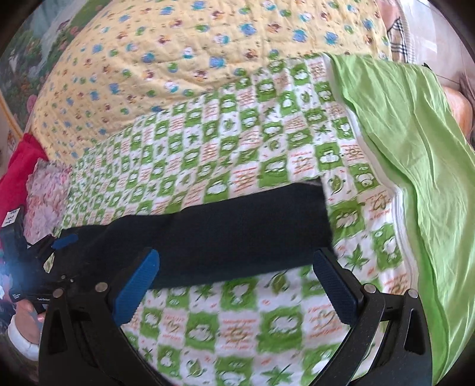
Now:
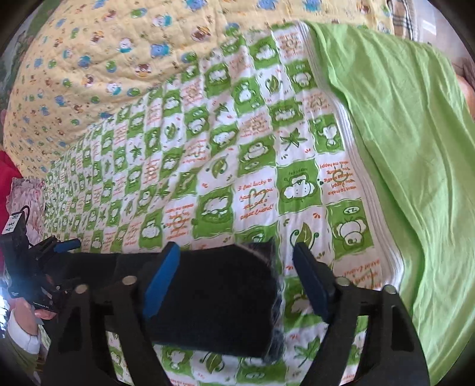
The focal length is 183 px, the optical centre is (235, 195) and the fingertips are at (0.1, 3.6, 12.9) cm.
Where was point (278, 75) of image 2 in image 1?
[308, 91]
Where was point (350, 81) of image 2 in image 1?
[357, 96]
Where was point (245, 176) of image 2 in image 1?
[294, 149]
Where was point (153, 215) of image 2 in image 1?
[219, 177]
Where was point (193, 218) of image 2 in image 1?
[258, 175]
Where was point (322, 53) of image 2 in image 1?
[338, 77]
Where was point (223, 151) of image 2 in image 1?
[274, 137]
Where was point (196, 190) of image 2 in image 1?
[259, 158]
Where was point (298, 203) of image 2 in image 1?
[330, 165]
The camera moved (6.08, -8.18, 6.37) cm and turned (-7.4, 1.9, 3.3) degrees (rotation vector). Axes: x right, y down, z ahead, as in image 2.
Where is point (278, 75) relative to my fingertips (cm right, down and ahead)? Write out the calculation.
In image 1: (308, 91)
Lens distortion: too large to triangulate
Depth by eye ≈ 19.4 cm
Right of the camera ≈ 5.4 cm
Down from the camera ≈ -15.4 cm
From the fingertips = (right, down, depth) − fingertips = (5.4, -15.4, 19.4) − (0.1, 3.6, 12.9) = (5.3, -19.0, 6.5) cm
Would the fingertips close on that exact spot? no
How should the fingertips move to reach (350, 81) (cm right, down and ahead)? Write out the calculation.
In image 1: (357, 96)
Lens distortion: too large to triangulate
Depth by eye ≈ 16.1 cm
Right of the camera ≈ 14.2 cm
Down from the camera ≈ -14.2 cm
From the fingertips = (right, down, depth) − fingertips = (14.2, -14.2, 16.1) − (0.1, 3.6, 12.9) = (14.1, -17.8, 3.2) cm
Would the fingertips close on that exact spot? no
